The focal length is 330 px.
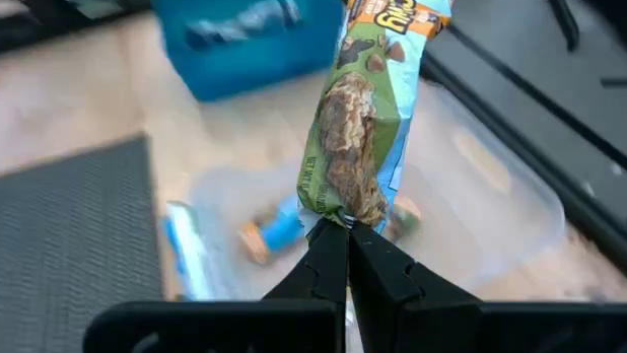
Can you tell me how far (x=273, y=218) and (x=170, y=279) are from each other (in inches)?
3.62

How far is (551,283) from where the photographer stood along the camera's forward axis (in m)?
0.24

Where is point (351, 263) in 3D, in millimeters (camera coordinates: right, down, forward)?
(10, 24, 89)

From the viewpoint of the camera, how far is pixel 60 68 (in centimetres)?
41.0

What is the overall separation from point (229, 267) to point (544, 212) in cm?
26.1

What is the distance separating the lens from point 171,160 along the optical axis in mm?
320

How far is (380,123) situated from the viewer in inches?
3.88

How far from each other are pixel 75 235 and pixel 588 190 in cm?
42.9

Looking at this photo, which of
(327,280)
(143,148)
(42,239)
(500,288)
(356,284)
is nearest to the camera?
(327,280)

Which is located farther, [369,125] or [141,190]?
[141,190]

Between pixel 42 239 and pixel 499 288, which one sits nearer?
pixel 499 288

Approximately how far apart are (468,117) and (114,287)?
13.91 inches

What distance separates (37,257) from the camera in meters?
0.27

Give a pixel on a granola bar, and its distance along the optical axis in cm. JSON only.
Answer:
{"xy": [362, 114], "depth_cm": 9.7}

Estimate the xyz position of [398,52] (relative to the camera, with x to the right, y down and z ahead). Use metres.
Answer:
(0.028, -0.041, 0.107)

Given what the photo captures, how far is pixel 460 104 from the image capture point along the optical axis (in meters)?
0.34

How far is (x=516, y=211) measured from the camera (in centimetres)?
27.2

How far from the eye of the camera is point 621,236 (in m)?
0.24
